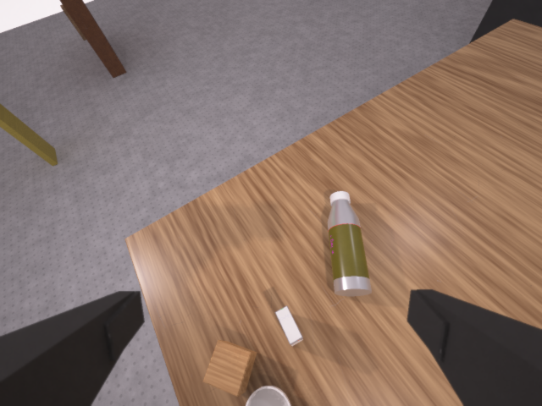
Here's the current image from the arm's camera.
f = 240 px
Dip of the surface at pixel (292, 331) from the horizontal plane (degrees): 0°
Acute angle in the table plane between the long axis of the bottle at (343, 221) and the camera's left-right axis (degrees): 88°
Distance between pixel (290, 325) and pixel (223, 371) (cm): 8.9 cm
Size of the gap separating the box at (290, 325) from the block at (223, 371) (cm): 4.3 cm
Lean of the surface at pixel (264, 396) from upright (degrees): 90°
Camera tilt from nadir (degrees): 32°
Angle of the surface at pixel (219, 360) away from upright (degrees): 90°
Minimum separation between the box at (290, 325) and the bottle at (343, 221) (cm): 6.3 cm
